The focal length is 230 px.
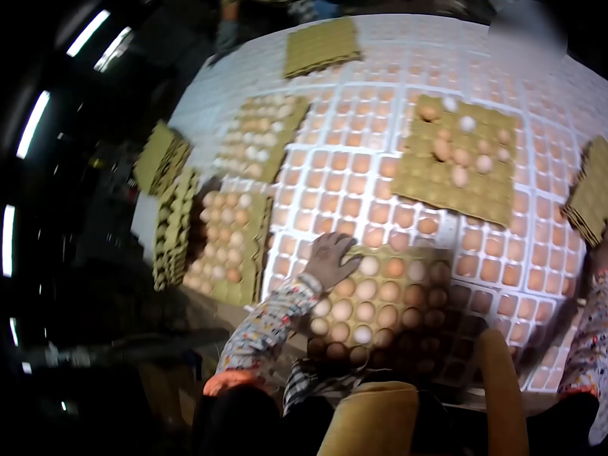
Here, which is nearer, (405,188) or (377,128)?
(405,188)

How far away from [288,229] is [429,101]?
0.49 metres

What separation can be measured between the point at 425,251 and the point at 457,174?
0.17 m

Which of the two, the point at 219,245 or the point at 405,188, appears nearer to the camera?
the point at 405,188

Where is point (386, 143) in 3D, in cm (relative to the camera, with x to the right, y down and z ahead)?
(19.9, -21.1, 52.7)

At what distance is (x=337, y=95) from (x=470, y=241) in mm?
552

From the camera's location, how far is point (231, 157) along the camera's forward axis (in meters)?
0.70

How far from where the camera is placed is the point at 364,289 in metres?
0.45

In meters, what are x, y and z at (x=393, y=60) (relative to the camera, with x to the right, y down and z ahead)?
(0.261, -0.545, 0.566)

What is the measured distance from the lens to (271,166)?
63.5 centimetres

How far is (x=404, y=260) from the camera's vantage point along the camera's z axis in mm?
425

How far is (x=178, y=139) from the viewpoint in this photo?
83.3 cm

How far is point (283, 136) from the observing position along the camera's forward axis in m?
0.63

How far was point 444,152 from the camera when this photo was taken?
412mm

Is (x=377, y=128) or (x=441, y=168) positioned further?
(x=377, y=128)

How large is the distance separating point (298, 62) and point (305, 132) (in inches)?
11.46

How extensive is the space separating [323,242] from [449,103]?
1.479 feet

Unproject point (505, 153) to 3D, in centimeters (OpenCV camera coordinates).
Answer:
(43.7, -17.3, 35.4)

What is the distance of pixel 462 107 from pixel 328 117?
0.37 m

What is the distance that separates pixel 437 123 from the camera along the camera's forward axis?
437 mm

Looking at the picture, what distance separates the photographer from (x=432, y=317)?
0.38 m
